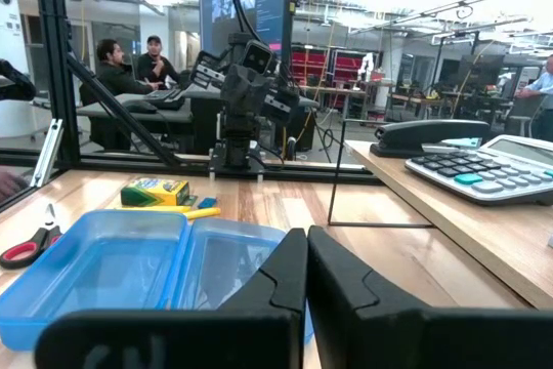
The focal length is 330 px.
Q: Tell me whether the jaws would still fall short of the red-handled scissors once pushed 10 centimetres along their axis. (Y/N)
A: Y
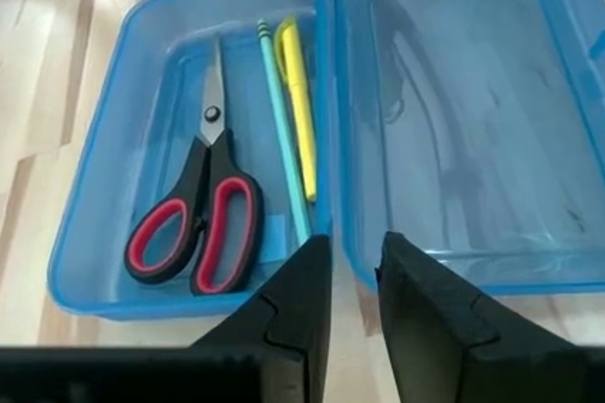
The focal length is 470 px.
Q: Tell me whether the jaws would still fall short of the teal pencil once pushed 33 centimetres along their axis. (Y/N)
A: N
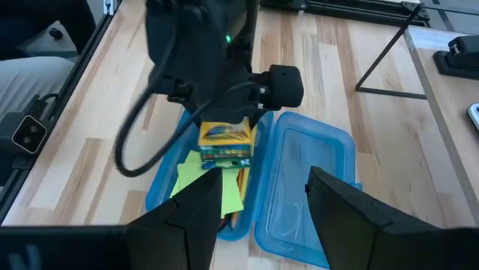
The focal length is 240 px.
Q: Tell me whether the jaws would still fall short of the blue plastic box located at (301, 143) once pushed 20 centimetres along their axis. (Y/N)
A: Y
